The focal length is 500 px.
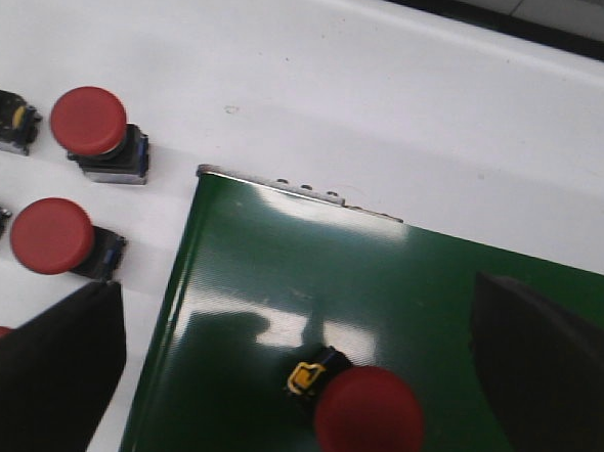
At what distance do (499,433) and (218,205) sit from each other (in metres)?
0.179

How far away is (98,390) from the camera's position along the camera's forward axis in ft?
0.336

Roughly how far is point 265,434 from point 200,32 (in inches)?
10.46

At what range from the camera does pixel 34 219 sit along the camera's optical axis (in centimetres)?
24.4

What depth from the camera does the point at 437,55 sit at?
1.218 ft

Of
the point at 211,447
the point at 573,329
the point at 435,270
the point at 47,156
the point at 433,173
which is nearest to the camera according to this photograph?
the point at 573,329

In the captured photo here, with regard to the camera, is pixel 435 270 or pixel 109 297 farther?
pixel 435 270

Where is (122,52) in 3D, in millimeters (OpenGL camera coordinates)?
(-124, 120, -343)

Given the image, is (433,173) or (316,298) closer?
(316,298)

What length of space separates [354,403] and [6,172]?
0.835ft

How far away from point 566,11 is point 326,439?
0.330 m

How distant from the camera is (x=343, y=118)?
0.353 metres

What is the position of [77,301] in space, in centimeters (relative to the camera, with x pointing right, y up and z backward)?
(-4.3, -1.4, -9.9)

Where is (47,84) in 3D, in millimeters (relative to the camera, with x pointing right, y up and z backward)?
(-169, 94, -331)

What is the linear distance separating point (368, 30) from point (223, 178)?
0.603ft

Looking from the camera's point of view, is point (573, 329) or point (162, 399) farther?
point (162, 399)

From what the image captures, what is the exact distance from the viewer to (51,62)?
335 mm

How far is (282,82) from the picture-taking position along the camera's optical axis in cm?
35.3

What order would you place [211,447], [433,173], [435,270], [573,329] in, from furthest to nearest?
[433,173]
[435,270]
[211,447]
[573,329]

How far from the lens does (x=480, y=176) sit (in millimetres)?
356

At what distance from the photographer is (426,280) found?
26.6 cm

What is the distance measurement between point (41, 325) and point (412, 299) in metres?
0.204

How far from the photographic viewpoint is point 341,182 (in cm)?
34.3
